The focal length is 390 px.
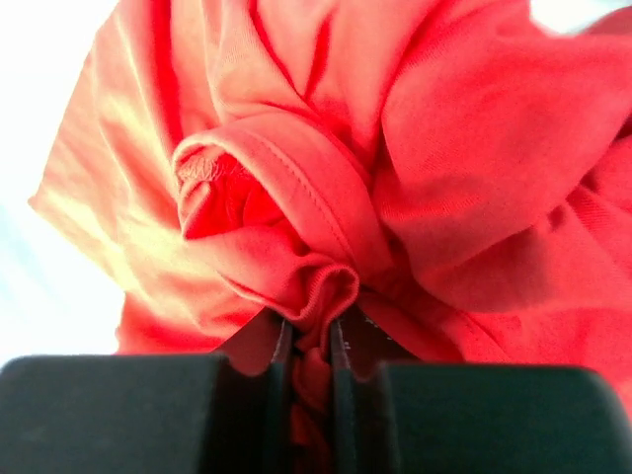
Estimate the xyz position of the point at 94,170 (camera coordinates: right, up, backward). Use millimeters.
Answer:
(-94, 30, -161)

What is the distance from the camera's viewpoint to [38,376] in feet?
0.11

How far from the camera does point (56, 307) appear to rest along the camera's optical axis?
0.701ft

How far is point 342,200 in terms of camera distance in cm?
10.5

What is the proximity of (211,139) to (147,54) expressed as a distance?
0.174ft

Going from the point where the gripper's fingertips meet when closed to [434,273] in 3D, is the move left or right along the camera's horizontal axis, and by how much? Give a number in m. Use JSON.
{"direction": "right", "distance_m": 0.036}

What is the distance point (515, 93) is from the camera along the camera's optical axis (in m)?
0.10

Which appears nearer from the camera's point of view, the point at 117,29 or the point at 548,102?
the point at 548,102

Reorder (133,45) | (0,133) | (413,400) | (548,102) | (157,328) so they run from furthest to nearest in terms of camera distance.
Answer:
(0,133)
(157,328)
(133,45)
(548,102)
(413,400)

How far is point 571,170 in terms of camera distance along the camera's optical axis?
0.10 metres

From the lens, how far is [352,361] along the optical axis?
7.0 cm

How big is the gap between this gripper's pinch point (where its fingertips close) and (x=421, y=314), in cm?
4.6

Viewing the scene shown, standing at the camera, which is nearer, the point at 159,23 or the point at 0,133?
the point at 159,23

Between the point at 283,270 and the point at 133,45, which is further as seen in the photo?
the point at 133,45

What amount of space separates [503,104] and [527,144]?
13 mm

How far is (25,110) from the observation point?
0.684 feet

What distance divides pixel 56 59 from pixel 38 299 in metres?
0.13

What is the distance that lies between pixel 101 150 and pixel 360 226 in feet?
0.39

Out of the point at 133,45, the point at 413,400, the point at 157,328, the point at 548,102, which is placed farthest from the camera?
the point at 157,328

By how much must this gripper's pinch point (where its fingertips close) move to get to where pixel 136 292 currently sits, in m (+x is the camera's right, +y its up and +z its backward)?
(-0.073, -0.003, -0.008)

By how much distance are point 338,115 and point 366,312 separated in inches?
2.33

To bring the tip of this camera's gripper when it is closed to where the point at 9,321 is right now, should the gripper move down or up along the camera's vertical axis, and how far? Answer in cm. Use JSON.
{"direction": "down", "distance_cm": 2.9}

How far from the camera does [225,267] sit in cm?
10.7

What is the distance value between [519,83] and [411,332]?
0.07 m

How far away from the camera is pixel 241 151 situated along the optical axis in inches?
4.00

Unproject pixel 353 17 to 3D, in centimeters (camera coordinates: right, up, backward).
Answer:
(1.0, 6.3, -10.7)

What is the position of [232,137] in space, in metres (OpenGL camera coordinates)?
(-0.023, 0.028, -0.104)
